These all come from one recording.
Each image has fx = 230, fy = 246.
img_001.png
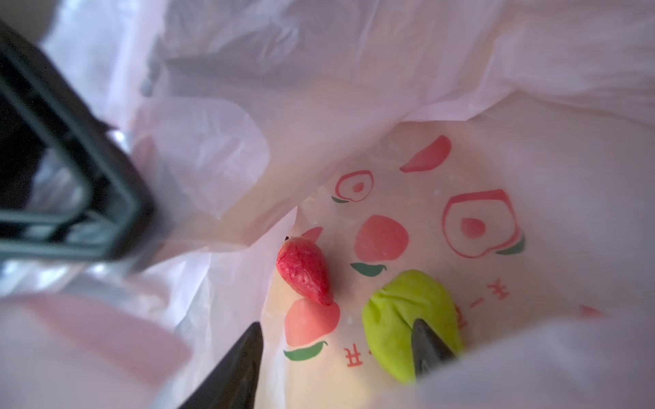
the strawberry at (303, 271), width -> 43 millimeters
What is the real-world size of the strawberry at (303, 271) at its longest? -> 76 millimeters
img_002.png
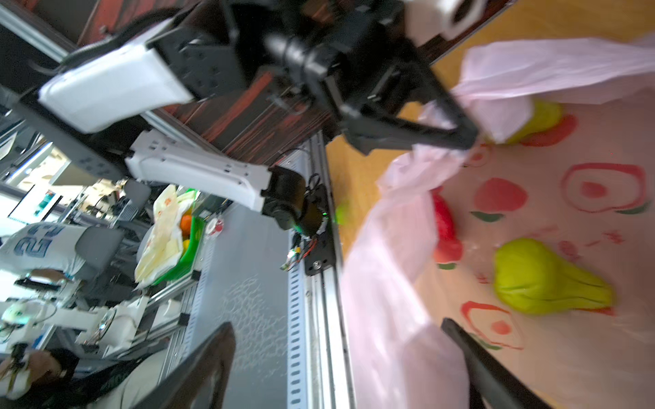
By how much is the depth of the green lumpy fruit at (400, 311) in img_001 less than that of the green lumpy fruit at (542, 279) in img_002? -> 54 millimeters
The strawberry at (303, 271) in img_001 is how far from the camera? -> 226 millimeters
